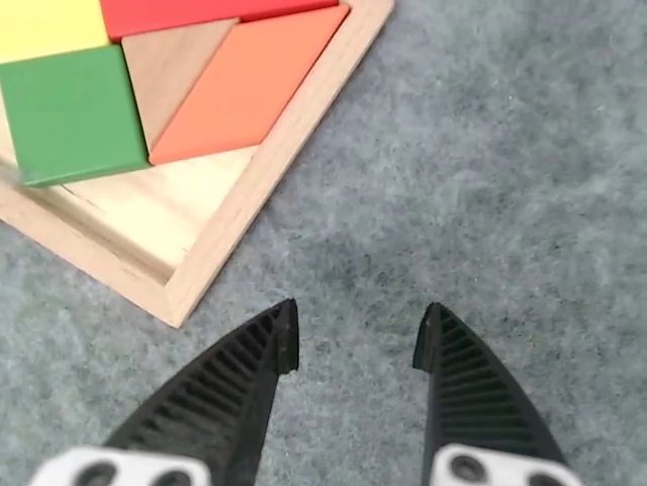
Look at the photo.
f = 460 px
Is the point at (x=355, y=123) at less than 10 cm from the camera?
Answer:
Nope.
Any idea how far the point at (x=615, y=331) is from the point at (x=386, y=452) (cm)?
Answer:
That's roughly 8.8 cm.
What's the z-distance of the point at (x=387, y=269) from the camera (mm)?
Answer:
The depth is 153 mm.
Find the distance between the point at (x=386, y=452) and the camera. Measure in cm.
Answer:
Its depth is about 15.6 cm.
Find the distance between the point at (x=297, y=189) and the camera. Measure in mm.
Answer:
Somewhere near 151 mm.
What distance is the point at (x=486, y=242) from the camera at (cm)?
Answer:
Estimated at 15.4 cm.
